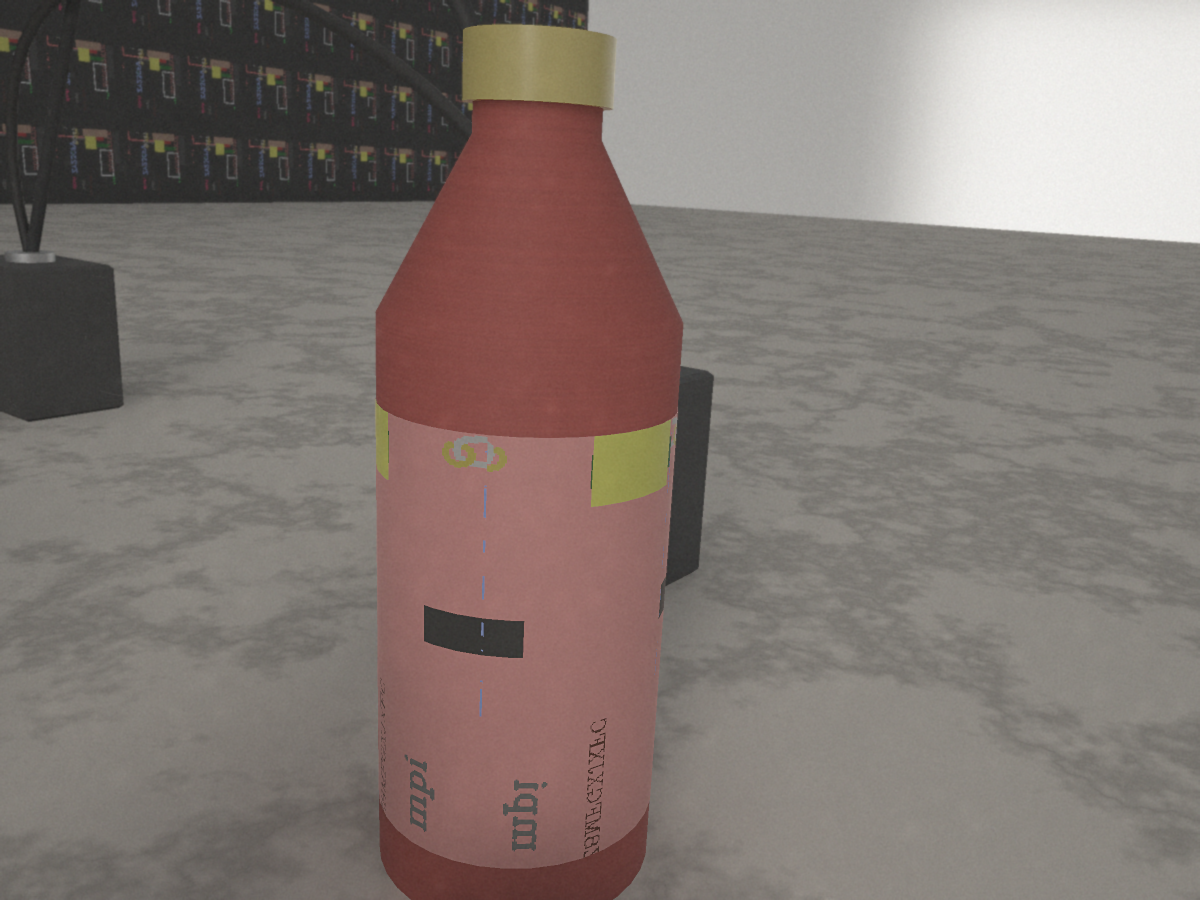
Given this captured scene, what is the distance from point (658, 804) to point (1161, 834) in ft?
0.421

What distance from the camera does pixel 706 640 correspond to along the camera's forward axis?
358 mm

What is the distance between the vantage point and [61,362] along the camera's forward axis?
23.41 inches

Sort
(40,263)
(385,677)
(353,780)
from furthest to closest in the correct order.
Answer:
(40,263) → (353,780) → (385,677)

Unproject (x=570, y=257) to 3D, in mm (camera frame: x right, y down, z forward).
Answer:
(-5, -36, 190)

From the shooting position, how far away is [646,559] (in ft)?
0.692

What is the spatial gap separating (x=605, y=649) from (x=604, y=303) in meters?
0.070

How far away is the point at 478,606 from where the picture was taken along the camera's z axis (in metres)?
0.199

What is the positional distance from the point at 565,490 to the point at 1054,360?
2.998ft

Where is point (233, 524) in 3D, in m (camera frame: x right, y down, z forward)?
(-0.159, 0.032, 0.445)

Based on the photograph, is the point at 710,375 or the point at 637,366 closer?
the point at 637,366

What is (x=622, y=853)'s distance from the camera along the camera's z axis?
0.228 meters

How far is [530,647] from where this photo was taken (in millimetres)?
201

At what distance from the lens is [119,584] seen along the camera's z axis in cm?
37.9

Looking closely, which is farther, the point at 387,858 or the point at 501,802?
the point at 387,858

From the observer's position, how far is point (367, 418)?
0.636 m

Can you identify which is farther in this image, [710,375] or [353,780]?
[710,375]

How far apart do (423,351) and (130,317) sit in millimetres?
876

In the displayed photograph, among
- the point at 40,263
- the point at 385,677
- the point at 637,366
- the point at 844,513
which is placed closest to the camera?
the point at 637,366

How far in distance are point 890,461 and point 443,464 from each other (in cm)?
45.2

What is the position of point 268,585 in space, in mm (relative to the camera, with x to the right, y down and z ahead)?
(-124, 51, 385)

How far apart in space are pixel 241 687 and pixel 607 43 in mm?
218

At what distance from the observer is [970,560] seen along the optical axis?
0.448 m
